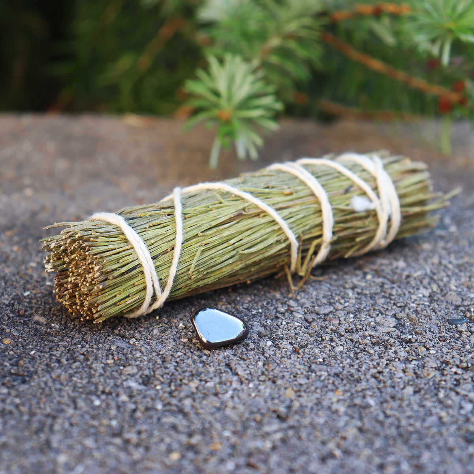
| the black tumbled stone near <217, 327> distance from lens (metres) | 0.180 |
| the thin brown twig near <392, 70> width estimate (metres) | 0.004 |
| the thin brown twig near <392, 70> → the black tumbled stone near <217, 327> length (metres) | 0.148 |
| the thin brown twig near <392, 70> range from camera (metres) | 0.275 |
